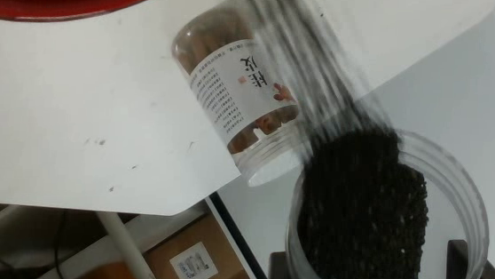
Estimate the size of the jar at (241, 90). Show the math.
Real size: about 12.7 cm
Edges: (198, 17), (288, 170)
Size in the image = sqrt((288 - 198)^2 + (170 - 17)^2) = 178 px
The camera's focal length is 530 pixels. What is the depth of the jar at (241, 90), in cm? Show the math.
Depth = focal length * real size / size in the image = 530 * 12.7 / 178 = 37.8 cm
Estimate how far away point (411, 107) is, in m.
0.982
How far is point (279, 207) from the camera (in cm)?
124.4
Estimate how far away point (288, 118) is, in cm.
37.8
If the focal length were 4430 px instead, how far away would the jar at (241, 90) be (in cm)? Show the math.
Depth = focal length * real size / size in the image = 4430 * 12.7 / 178 = 316.1 cm
